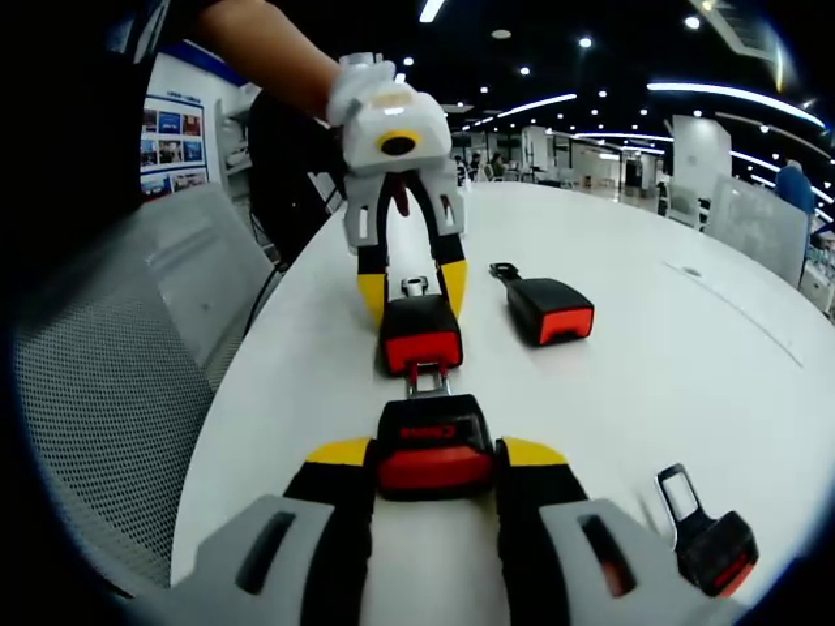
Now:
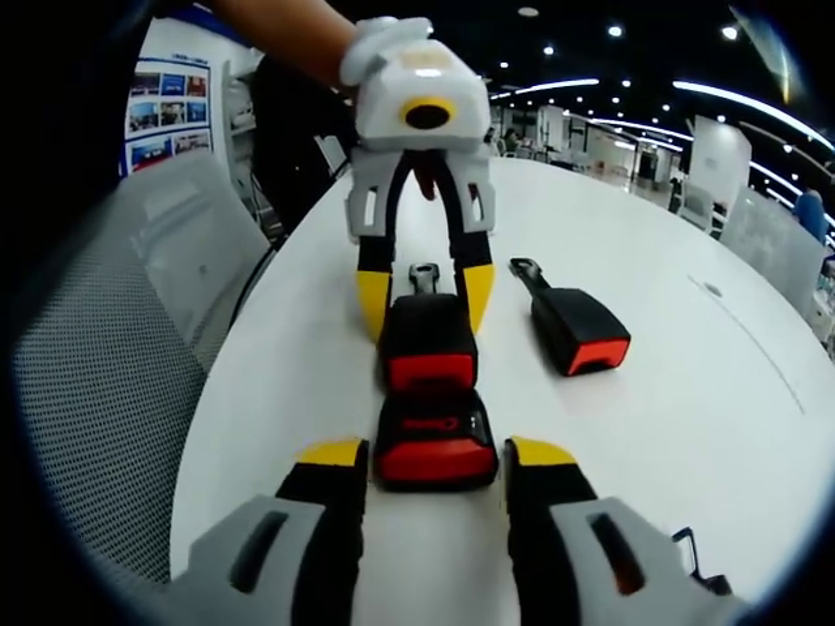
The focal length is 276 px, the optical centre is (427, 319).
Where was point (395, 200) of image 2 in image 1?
[384, 215]
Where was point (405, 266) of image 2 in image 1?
[397, 276]
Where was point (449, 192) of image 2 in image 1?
[425, 204]
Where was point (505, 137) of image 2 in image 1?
[492, 162]
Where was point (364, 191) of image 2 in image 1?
[357, 209]
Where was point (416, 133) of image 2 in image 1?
[392, 159]
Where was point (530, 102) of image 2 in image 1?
[513, 124]
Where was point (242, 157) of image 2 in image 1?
[238, 196]
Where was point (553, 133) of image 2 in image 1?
[538, 153]
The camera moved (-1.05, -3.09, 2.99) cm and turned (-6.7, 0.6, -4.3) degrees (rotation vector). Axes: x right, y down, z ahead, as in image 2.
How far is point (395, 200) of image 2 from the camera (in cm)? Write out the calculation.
Same point in image 1: (384, 215)
Lens distortion: too large to triangulate
Depth ≈ 17.2 cm
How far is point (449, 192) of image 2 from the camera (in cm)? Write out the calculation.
Same point in image 1: (425, 204)
Lens distortion: too large to triangulate
Depth ≈ 16.8 cm
